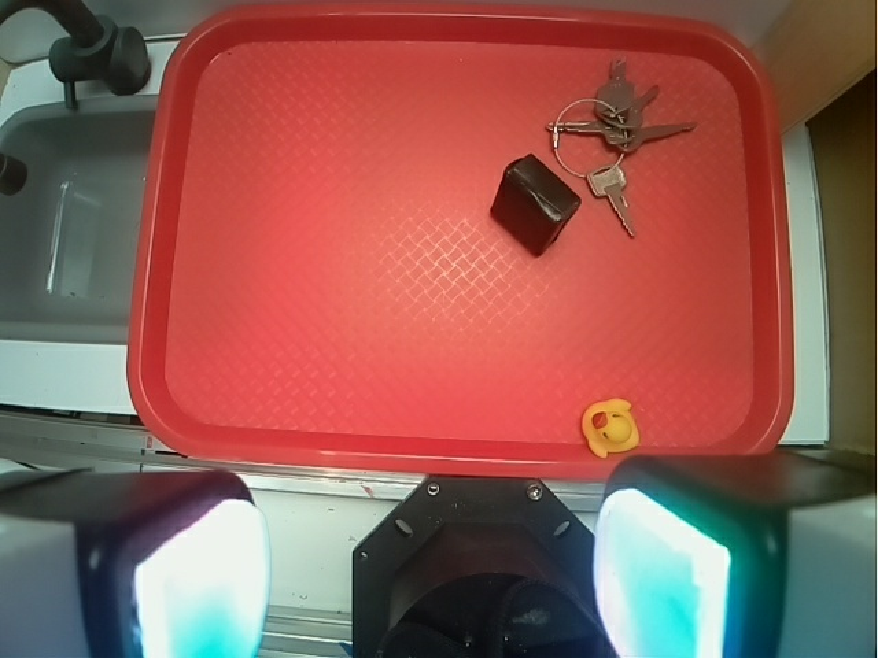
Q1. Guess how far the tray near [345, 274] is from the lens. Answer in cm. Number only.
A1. 30.8

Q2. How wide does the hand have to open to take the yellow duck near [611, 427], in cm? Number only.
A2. 3.5

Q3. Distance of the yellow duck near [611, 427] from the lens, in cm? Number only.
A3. 28.7

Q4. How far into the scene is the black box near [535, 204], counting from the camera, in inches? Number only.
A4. 10.2

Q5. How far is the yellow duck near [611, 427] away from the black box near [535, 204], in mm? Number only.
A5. 148

